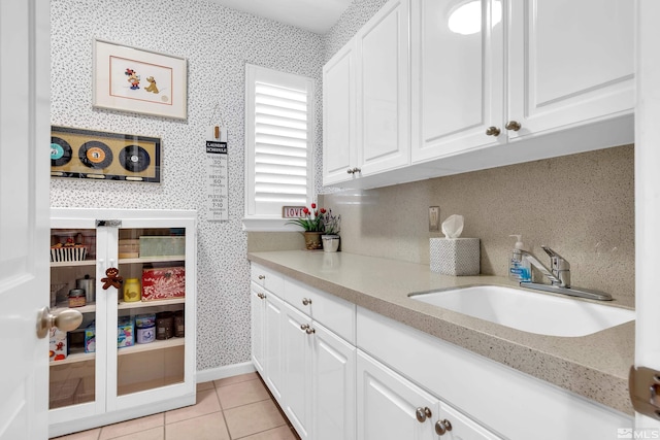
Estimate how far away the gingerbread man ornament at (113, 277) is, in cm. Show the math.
Edges: (114, 267), (114, 288)
True size ~ 11.9 cm
Apparent size = 288 - 267 = 21 px
Focal length ~ 320 px
Distance = focal length * true size / apparent size = 320 * 11.9 / 21 = 181.3 cm
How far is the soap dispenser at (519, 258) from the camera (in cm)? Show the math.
Edges: (519, 234), (519, 281)
True size ~ 18.4 cm
Apparent size = 281 - 234 = 47 px
Distance = focal length * true size / apparent size = 320 * 18.4 / 47 = 125.3 cm
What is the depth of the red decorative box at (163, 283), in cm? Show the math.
Edges: (141, 283), (185, 283)
True size ~ 28.2 cm
Apparent size = 185 - 141 = 44 px
Distance = focal length * true size / apparent size = 320 * 28.2 / 44 = 205.1 cm
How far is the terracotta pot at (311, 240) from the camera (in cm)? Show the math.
Edges: (302, 234), (322, 234)
True size ~ 15.7 cm
Apparent size = 322 - 302 = 20 px
Distance = focal length * true size / apparent size = 320 * 15.7 / 20 = 251.2 cm
